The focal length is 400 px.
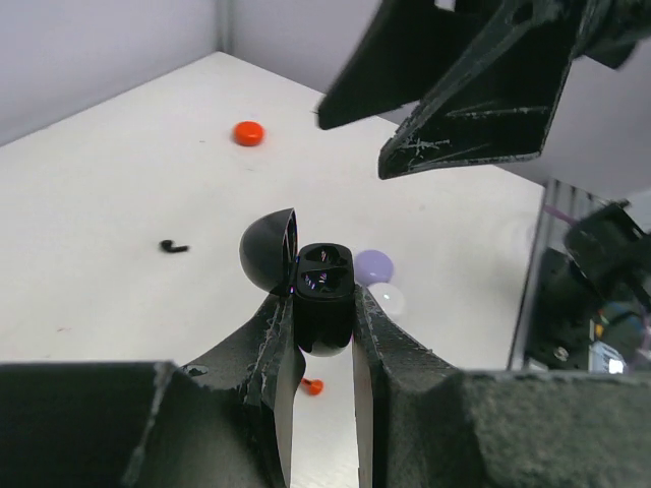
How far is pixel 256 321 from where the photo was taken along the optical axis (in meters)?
0.106

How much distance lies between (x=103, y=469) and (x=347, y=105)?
0.702 ft

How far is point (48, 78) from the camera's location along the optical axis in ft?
1.871

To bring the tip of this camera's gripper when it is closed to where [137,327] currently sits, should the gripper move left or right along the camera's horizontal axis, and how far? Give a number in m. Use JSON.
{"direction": "left", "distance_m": 0.188}

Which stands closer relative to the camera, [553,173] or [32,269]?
[32,269]

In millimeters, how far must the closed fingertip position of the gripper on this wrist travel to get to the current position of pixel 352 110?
120

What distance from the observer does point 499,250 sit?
564 millimetres

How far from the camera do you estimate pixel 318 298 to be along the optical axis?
124 millimetres

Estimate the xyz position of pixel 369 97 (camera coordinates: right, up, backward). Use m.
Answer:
(0.024, 0.084, -0.222)

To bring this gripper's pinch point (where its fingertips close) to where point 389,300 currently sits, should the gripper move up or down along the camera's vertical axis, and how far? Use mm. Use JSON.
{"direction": "down", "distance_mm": 41}

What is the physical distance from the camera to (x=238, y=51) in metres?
0.865

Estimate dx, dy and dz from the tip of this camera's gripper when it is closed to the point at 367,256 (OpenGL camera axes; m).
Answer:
(0.051, 0.007, -0.337)

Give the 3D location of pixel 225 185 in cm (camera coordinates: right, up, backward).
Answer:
(-14.1, 8.8, -55.9)

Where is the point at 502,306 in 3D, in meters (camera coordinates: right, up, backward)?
(0.221, -0.073, -0.496)

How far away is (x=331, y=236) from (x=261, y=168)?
0.162 m

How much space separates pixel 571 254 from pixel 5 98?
2.443 feet

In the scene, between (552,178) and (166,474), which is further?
(552,178)

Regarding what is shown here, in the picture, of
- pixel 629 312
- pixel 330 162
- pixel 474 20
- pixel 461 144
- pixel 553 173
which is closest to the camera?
pixel 461 144

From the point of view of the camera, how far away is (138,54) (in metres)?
0.688

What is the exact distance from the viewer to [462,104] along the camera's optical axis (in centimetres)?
16.8

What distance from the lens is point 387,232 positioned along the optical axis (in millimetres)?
550

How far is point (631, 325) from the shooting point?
514 mm

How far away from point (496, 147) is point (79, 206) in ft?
1.602

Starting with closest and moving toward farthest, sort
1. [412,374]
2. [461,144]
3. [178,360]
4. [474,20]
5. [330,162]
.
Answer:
[412,374] < [461,144] < [474,20] < [178,360] < [330,162]

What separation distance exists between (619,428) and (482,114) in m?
0.168

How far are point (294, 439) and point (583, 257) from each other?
1.169 ft

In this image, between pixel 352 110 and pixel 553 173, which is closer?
pixel 352 110
